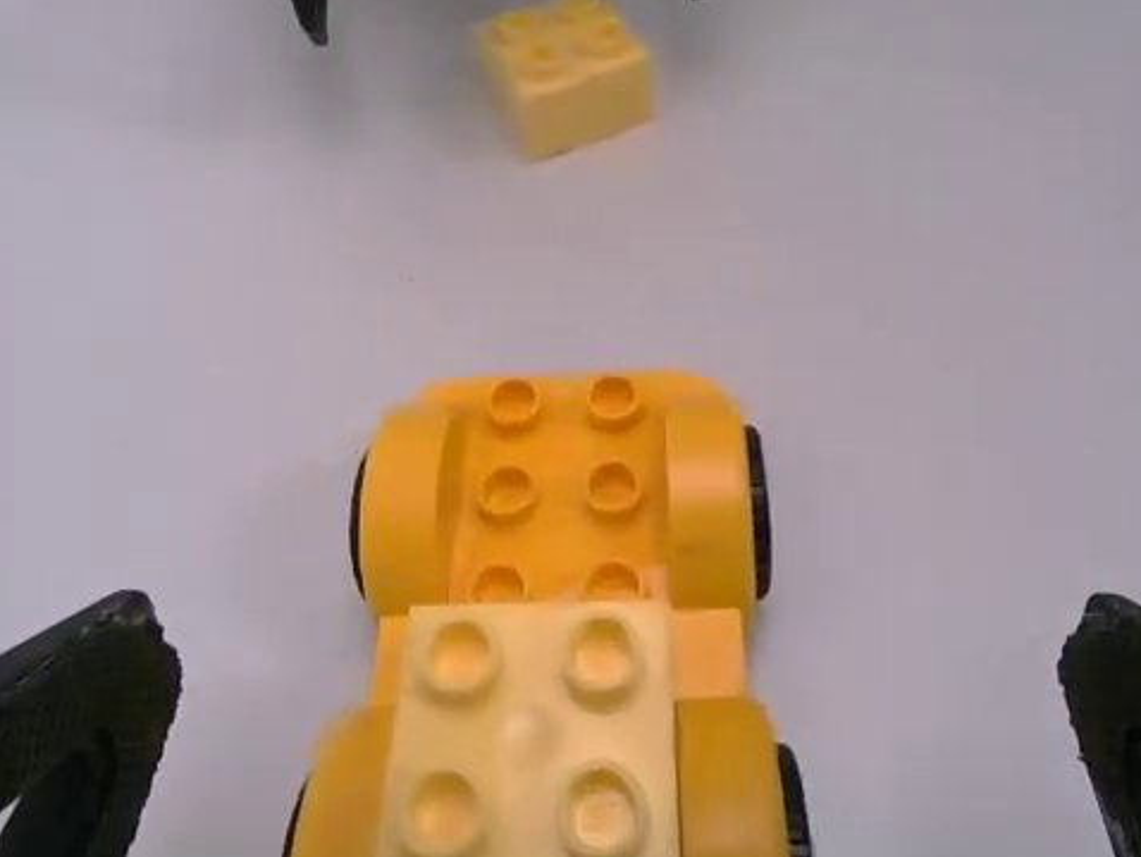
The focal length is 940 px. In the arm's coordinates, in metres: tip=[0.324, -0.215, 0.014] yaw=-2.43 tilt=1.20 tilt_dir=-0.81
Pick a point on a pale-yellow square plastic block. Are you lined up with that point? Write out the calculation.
Pale-yellow square plastic block: at (531, 743)
Spot straight below the gripper: (626, 690)
Offset right in the picture ≈ -0.011 m
Offset up in the picture ≈ -0.005 m
Picture right, in the arm's axes = (cos(yaw), sin(yaw)) = (cos(-2.43), sin(-2.43)) = (-0.757, -0.653)
Picture up, in the arm's axes = (-sin(yaw), cos(yaw)) = (0.653, -0.757)
Move = offset right × picture right + offset up × picture up = -0.011 × (-0.757, -0.653) + (-0.005) × (0.653, -0.757) = (0.005, 0.011) m
Target = tip + move = (0.324, -0.215) + (0.005, 0.011) = (0.329, -0.204) m
Length of the move = √(0.005² + 0.011²) = 0.012 m
Lined up (within 0.02 m)? 0.012 < 0.02, so yes
